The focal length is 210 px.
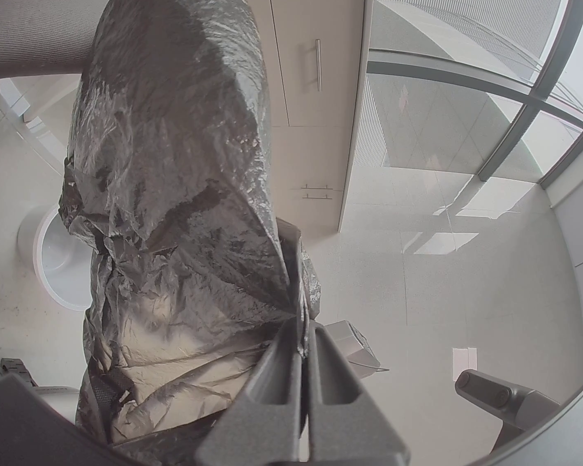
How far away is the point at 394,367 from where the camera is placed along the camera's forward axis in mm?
957

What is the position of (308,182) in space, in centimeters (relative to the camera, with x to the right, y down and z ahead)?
(7.7, -23.2, 95.5)

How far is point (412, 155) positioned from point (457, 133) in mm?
359

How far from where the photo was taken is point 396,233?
129.5cm

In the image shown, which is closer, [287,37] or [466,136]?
[287,37]

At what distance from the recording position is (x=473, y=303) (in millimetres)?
1014

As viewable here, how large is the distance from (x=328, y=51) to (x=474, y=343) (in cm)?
156.2

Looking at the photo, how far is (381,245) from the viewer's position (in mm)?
1275

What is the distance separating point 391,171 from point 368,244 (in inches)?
26.35

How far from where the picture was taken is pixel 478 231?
1.200 metres

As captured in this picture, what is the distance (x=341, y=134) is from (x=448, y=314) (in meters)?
1.156

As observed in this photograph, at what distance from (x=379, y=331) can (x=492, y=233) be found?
1111 millimetres

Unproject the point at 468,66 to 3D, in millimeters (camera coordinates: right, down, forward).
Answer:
(892, -820, 667)

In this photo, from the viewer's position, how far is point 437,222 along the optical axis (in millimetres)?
1281

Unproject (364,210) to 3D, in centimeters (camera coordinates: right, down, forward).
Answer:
(49.7, -14.9, 140.1)

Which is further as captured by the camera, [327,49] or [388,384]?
[388,384]

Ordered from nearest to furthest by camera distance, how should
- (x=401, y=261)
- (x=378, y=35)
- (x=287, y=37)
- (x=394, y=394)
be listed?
1. (x=287, y=37)
2. (x=378, y=35)
3. (x=394, y=394)
4. (x=401, y=261)

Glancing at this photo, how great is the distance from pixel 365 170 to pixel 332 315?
1.092 m

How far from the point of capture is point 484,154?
1162 millimetres

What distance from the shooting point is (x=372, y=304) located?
1.126 metres

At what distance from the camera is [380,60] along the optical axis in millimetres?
743

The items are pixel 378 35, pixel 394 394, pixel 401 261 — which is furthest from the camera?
pixel 401 261
